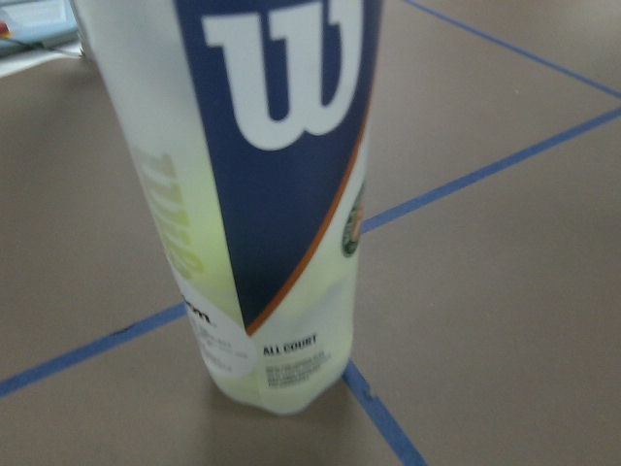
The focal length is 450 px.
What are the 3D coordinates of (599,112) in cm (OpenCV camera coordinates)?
(27.1, -11.5, 42.2)

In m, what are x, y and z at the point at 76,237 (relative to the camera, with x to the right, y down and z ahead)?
(-0.165, 0.002, 0.316)

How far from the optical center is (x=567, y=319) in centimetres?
26.3

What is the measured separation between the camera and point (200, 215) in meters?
0.13

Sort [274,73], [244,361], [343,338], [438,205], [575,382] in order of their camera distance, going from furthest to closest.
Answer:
[438,205] > [575,382] > [343,338] > [244,361] > [274,73]

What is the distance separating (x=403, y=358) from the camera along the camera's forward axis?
0.812 feet

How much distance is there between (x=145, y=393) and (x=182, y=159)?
0.552ft

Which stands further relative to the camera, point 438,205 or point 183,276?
point 438,205

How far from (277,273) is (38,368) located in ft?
0.60

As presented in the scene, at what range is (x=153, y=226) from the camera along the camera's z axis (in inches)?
12.71

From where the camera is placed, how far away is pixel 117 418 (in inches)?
8.92

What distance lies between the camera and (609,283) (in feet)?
0.92

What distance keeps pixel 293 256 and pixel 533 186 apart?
0.28m

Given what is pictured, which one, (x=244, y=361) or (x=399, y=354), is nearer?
(x=244, y=361)

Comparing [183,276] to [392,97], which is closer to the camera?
[183,276]

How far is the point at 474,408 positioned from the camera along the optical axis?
0.23 metres

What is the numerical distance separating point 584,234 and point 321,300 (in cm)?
23.6

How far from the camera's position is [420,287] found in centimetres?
28.1

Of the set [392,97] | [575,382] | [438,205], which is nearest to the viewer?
[575,382]

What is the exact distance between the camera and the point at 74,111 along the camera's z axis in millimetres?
437

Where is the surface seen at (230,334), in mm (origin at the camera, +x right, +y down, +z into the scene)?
(-30, 38, 172)

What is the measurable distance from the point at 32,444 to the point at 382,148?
31.4 cm

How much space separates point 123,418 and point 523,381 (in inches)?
8.17
